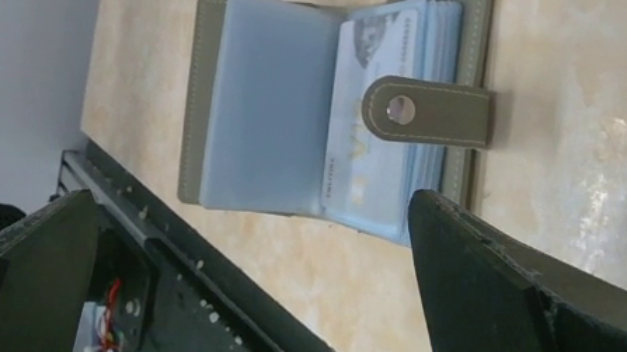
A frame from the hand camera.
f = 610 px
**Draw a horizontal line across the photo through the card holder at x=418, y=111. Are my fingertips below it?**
Yes.

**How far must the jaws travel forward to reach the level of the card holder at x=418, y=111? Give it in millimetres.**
48 mm or so.

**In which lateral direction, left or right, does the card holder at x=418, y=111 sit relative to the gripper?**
right

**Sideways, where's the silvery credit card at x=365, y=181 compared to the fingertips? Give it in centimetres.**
Something like 4.4 cm to the right.

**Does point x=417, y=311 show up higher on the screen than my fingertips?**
No.

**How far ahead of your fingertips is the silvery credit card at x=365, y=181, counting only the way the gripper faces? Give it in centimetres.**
It's 6.2 cm.

